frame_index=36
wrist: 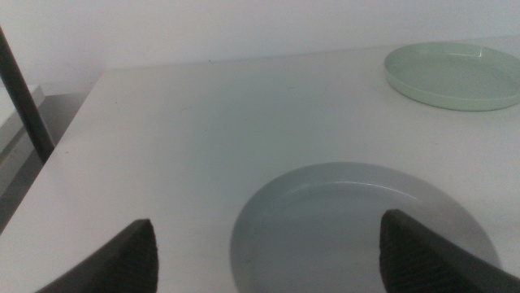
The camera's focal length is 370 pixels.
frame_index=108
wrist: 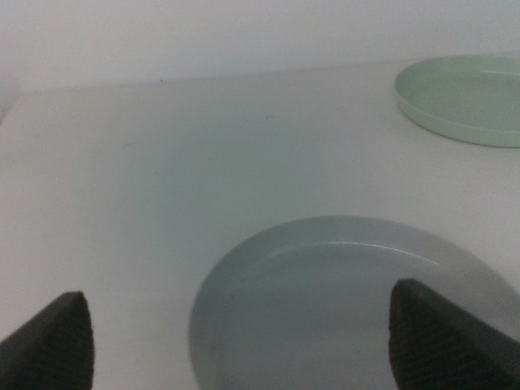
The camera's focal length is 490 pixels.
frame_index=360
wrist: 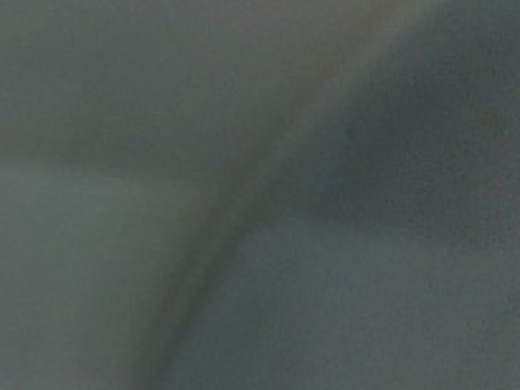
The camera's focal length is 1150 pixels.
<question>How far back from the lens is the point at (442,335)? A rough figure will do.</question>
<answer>13 centimetres</answer>
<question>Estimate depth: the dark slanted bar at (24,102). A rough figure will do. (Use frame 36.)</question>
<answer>39 centimetres</answer>
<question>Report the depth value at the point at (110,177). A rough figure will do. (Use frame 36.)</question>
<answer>37 centimetres</answer>
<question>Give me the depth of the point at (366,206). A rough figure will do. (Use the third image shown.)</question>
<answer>13 centimetres</answer>
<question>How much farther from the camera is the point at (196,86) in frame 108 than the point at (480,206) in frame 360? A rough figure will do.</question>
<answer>47 centimetres</answer>
